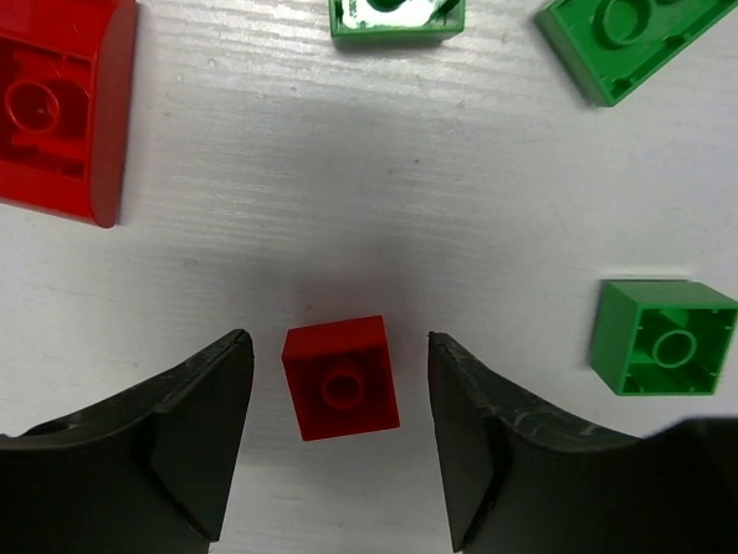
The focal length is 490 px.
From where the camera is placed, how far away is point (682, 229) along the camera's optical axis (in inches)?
6.26

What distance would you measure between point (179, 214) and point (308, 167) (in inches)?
1.70

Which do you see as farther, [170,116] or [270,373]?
[270,373]

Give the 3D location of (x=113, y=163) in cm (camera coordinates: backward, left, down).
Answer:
(-13.6, 7.2, -3.2)

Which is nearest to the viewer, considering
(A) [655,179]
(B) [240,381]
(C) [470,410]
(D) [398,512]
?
(C) [470,410]

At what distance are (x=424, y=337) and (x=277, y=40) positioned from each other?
0.103 metres

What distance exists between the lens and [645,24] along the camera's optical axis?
0.423 ft

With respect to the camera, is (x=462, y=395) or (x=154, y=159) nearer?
(x=462, y=395)

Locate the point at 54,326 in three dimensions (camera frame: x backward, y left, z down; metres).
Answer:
(-0.161, 0.107, 0.017)

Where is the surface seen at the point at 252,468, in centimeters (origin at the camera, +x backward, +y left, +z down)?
(-18.5, 4.5, 7.4)

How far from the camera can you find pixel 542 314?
167 mm

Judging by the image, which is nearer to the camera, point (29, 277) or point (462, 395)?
point (462, 395)

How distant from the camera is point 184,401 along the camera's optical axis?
0.090 m

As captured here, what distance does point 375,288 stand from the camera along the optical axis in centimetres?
16.1

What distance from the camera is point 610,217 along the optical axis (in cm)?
15.7

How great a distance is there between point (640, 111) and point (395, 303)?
9.4 cm

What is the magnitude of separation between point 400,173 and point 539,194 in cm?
4.4

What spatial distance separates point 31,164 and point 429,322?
0.125m

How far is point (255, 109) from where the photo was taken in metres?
0.141

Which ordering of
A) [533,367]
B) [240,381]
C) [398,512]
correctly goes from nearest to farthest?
1. [240,381]
2. [533,367]
3. [398,512]

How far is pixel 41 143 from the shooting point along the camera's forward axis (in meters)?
0.123

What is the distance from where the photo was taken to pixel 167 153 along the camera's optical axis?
14.4 centimetres

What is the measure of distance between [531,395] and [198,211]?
0.110 m
